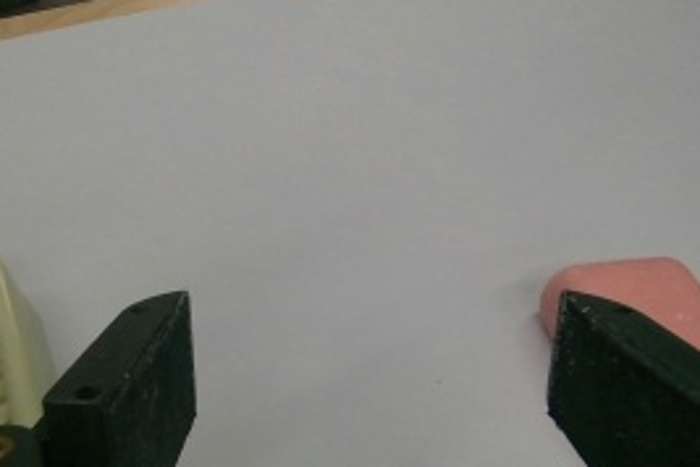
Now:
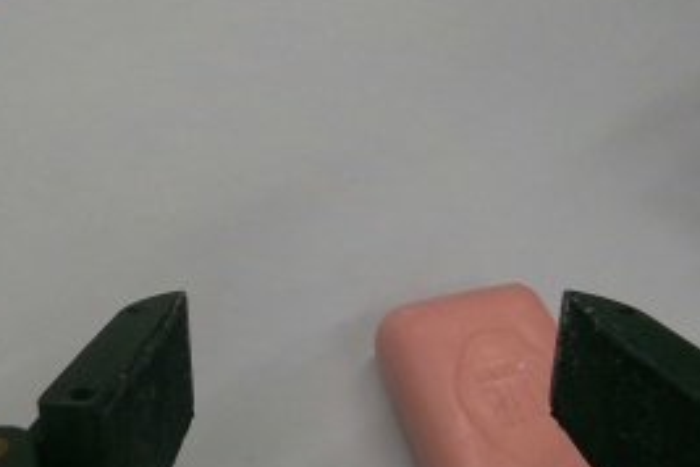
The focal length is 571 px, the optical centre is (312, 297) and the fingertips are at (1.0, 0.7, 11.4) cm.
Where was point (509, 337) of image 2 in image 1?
[668, 296]
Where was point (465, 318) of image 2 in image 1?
[627, 280]
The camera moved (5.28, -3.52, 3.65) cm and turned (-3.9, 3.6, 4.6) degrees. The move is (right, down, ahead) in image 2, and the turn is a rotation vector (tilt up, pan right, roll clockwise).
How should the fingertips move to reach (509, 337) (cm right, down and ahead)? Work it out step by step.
In image 1: (668, 296)
Lens distortion: small
Corrected for the turn = (668, 296) rotated by (3.9, -3.6, -4.6) degrees = (619, 232)
Parallax in x = 619 − 509 = 110 px
Pixels from centre = 619 − 312 = 307 px
Depth = (focal length × move right − pixels from centre × move ahead) ÷ parallax = (571 × 5.28 − 307 × 3.65) ÷ 110 = (3014.88 − 1120.55) ÷ 110 = 1894.33 ÷ 110 = 17.2 cm
Right of the camera = (x − centre x) × depth ÷ focal length = (509 − 312) × 17.2 ÷ 571 = 5.9 cm
Down from the camera = (y − centre y) × depth ÷ focal length = (337 − 297) × 17.2 ÷ 571 = 1.2 cm
From the fingertips = (right, down, depth) − fingertips = (5.9, 1.2, 17.2) − (1.0, 0.7, 11.4) = (4.9, 0.5, 5.8) cm
Would closing now pinch that exact spot? no
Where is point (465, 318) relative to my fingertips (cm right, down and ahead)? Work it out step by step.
In image 1: (627, 280)
Lens distortion: small
Corrected for the turn = (627, 280) rotated by (3.9, -3.6, -4.6) degrees = (580, 219)
Parallax in x = 580 − 465 = 115 px
Pixels from centre = 580 − 312 = 268 px
Depth = (focal length × move right − pixels from centre × move ahead) ÷ parallax = (571 × 5.28 − 268 × 3.65) ÷ 115 = (3014.88 − 978.2) ÷ 115 = 2036.68 ÷ 115 = 17.7 cm
Right of the camera = (x − centre x) × depth ÷ focal length = (465 − 312) × 17.7 ÷ 571 = 4.7 cm
Down from the camera = (y − centre y) × depth ÷ focal length = (318 − 297) × 17.7 ÷ 571 = 0.7 cm
From the fingertips = (right, down, depth) − fingertips = (4.7, 0.7, 17.7) − (1.0, 0.7, 11.4) = (3.7, 0.0, 6.3) cm
Would closing now pinch that exact spot? no
